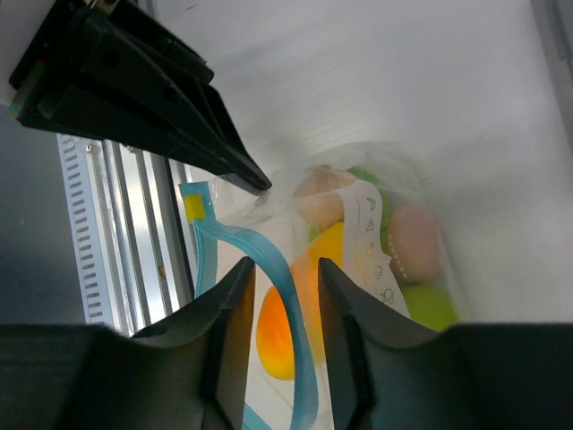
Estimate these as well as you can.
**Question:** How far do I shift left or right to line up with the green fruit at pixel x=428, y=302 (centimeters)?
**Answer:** right: 10.7 centimeters

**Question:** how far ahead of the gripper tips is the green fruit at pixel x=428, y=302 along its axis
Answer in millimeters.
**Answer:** approx. 41 millimeters

